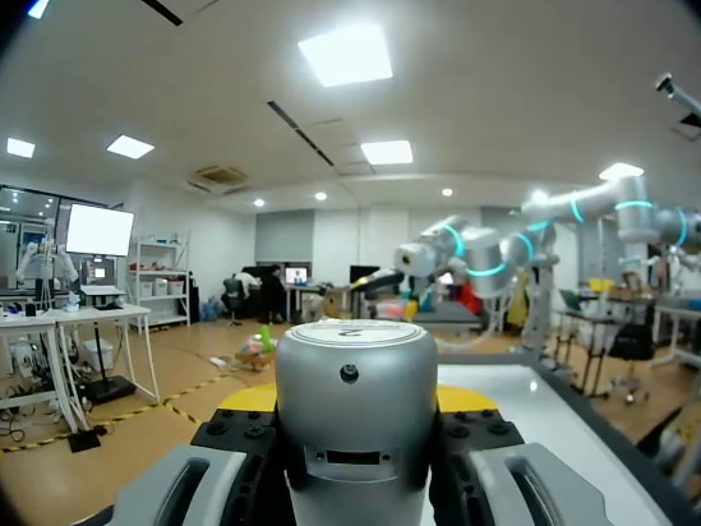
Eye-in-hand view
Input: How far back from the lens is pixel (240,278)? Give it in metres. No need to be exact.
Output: 5.43 metres
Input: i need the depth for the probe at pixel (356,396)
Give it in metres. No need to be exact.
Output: 0.07 metres
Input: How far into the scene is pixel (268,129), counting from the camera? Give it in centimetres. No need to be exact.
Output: 270 centimetres
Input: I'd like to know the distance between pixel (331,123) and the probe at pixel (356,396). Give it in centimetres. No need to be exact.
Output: 301 centimetres
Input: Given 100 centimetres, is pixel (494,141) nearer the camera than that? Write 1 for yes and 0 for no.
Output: 0
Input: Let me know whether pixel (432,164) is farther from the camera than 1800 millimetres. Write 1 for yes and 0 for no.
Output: 1
